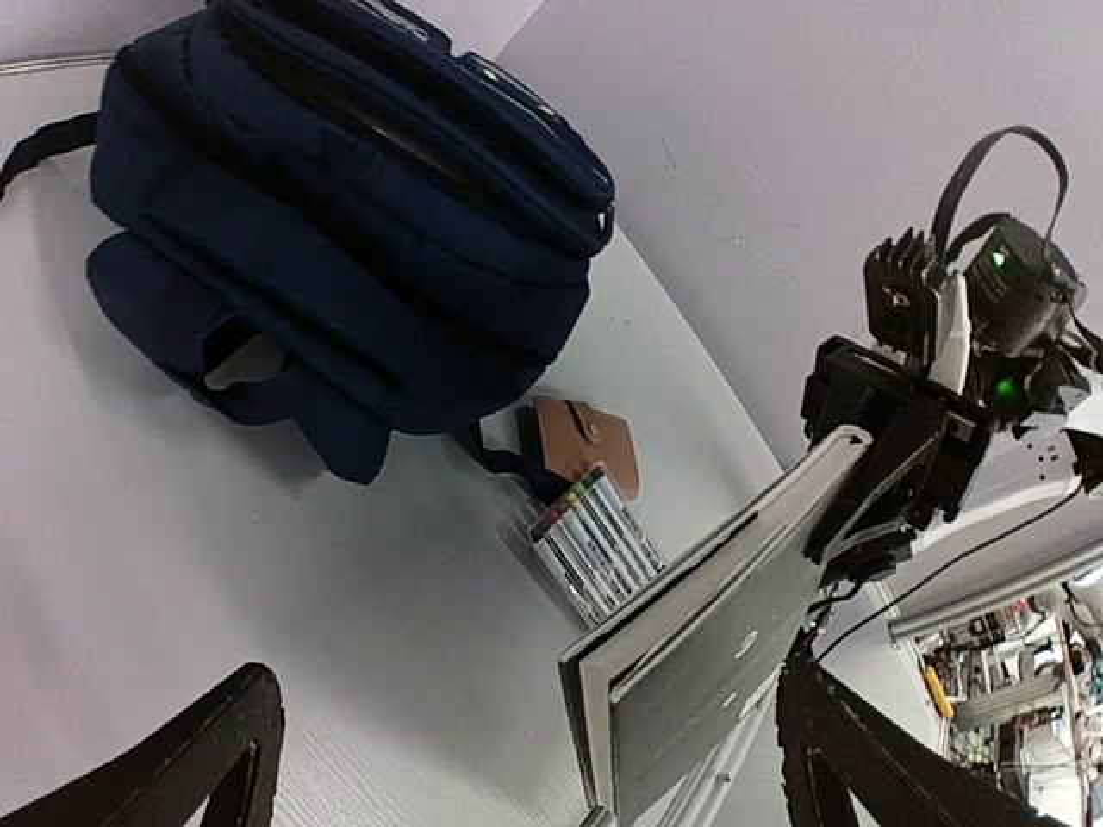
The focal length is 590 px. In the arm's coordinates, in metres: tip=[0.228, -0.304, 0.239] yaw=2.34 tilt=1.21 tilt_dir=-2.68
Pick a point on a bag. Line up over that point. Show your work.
Bag: at (345, 224)
Going straight down, the gripper lands at: (244, 729)
Offset right in the image ≈ -0.042 m, after correcting for the viewing angle (in raw pixels, the point is right of the landing spot)
Offset up in the image ≈ 0.201 m
Image right, in the arm's axes = (cos(yaw), sin(yaw)) = (cos(2.34), sin(2.34)) = (-0.696, 0.718)
Image up, in the arm's axes = (-sin(yaw), cos(yaw)) = (-0.718, -0.696)
Move = offset right × image right + offset up × image up = -0.042 × (-0.696, 0.718) + 0.201 × (-0.718, -0.696) = (-0.115, -0.170) m
Target = tip + move = (0.228, -0.304) + (-0.115, -0.170) = (0.113, -0.474) m
Distance to move = √((-0.115)² + (-0.170)²) = 0.205 m
Lined up already (within 0.02 m)? 0.205 ≥ 0.02, so no
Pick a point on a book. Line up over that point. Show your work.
Book: at (716, 664)
Going straight down, the gripper lands at: (244, 729)
Offset right in the image ≈ 0.121 m
Offset up in the image ≈ 0.029 m
Image right, in the arm's axes = (cos(yaw), sin(yaw)) = (cos(2.34), sin(2.34)) = (-0.696, 0.718)
Image up, in the arm's axes = (-sin(yaw), cos(yaw)) = (-0.718, -0.696)
Move = offset right × image right + offset up × image up = 0.121 × (-0.696, 0.718) + 0.029 × (-0.718, -0.696) = (-0.105, 0.067) m
Target = tip + move = (0.228, -0.304) + (-0.105, 0.067) = (0.123, -0.237) m
Distance to move = √((-0.105)² + 0.067²) = 0.125 m
Lined up already (within 0.02 m)? 0.125 ≥ 0.02, so no
